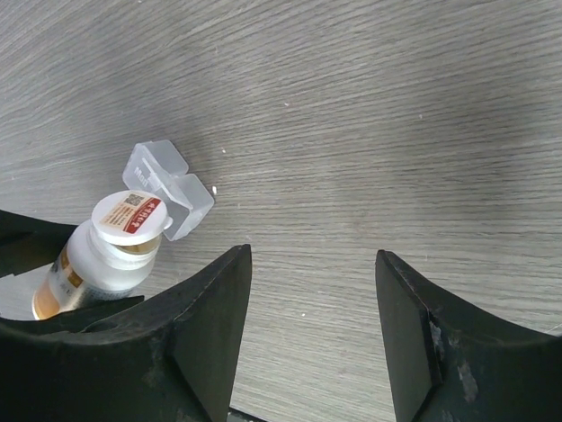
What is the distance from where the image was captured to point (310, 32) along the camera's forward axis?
0.588 feet

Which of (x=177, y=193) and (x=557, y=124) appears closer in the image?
(x=557, y=124)

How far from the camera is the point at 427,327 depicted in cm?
7.4

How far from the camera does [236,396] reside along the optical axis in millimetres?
323

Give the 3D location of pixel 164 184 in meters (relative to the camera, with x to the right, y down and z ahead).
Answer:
(-0.071, -0.017, 0.247)

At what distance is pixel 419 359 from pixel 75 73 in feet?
1.057

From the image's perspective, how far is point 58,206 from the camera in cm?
40.3

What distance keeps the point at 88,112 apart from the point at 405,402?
31.0 cm

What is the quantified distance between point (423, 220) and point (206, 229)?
153 millimetres

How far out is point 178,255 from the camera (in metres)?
0.305

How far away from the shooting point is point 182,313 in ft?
0.282

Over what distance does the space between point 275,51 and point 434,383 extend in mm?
170

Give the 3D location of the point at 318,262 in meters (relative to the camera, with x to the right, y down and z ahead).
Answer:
(0.022, 0.029, 0.222)

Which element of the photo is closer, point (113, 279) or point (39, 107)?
point (113, 279)

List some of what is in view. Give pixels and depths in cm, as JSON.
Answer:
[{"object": "bottle", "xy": [101, 262], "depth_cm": 22.9}]

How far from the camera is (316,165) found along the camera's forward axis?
201 mm

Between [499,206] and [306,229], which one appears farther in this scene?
[306,229]

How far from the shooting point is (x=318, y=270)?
0.223 m
